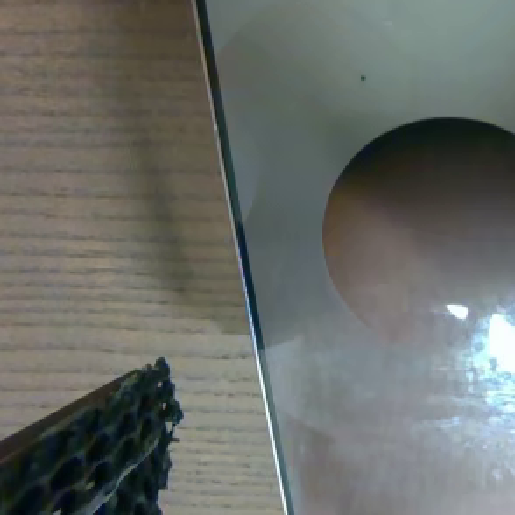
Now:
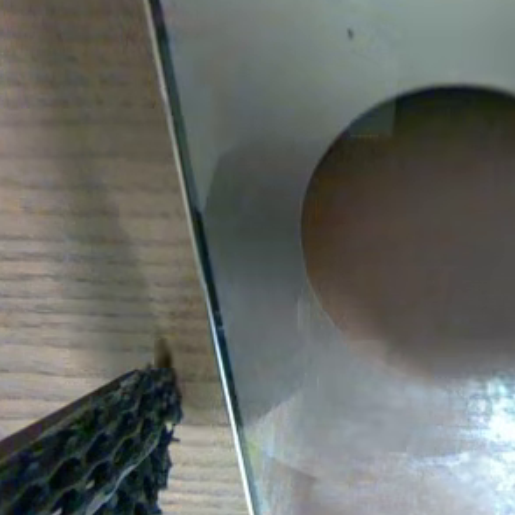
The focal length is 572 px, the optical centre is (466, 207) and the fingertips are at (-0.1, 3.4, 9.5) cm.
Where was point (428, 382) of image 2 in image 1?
[427, 357]
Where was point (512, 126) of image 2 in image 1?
[495, 149]
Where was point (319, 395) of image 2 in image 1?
[335, 366]
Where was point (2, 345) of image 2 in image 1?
[71, 327]
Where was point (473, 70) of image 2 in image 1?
[464, 107]
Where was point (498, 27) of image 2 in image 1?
[482, 72]
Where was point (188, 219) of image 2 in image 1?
[232, 227]
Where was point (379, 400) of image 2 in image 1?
[385, 372]
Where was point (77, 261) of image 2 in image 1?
[137, 258]
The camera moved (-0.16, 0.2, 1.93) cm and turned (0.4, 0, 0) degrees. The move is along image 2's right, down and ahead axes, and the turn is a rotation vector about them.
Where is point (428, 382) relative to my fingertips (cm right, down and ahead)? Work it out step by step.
Match in image 1: (427, 357)
Lens distortion: small
Without the rotation = (427, 357) rotated by (-0.4, 0, 0) degrees = (427, 361)
Parallax in y = 361 - 382 = -21 px
Pixels from centre = 361 - 207 = 154 px
Depth = (focal length * move down - pixels from centre * move ahead) / parallax = (572 * 0.2 - 154 * 1.93) / (-21) = (114.4 - 297.22) / (-21) = -182.82 / (-21) = 8.7 cm
Right of the camera = (x - centre x) * depth / focal length = (428 - 466) * 8.7 / 572 = -0.6 cm
Down from the camera = (y - centre y) * depth / focal length = (382 - 207) * 8.7 / 572 = 2.7 cm
Offset = (right, down, depth) - fingertips = (-0.6, 2.7, 8.7) - (-0.1, 3.4, 9.5) = (-0.5, -0.7, -0.8) cm
Between the fingers? yes
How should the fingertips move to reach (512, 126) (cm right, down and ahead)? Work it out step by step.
Match in image 1: (495, 149)
Lens distortion: small
Without the rotation = (495, 149) rotated by (-0.4, 0, 0) degrees = (495, 153)
Parallax in y = 153 - 126 = 27 px
Pixels from centre = 153 - 207 = -54 px
Depth = (focal length * move down - pixels from centre * move ahead) / parallax = (572 * 0.2 - (-54) * 1.93) / 27 = (114.4 - (-104.22)) / 27 = 218.62 / 27 = 8.1 cm
Right of the camera = (x - centre x) * depth / focal length = (512 - 466) * 8.1 / 572 = 0.7 cm
Down from the camera = (y - centre y) * depth / focal length = (126 - 207) * 8.1 / 572 = -1.1 cm
Offset = (right, down, depth) - fingertips = (0.7, -1.1, 8.1) - (-0.1, 3.4, 9.5) = (0.8, -4.5, -1.4) cm
Between the fingers? no
